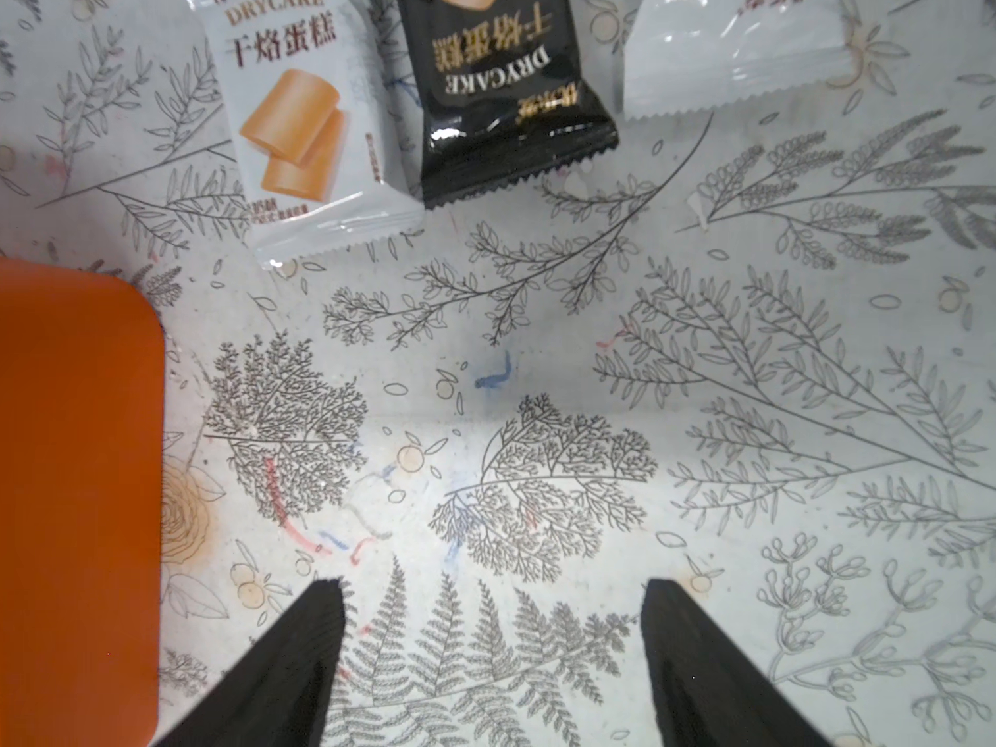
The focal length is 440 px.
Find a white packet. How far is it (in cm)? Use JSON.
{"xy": [737, 32], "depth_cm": 11.1}
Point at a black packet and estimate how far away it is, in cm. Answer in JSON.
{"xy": [518, 117], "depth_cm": 11.6}
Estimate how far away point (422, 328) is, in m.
0.14
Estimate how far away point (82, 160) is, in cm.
14.9
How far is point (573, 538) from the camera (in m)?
0.15
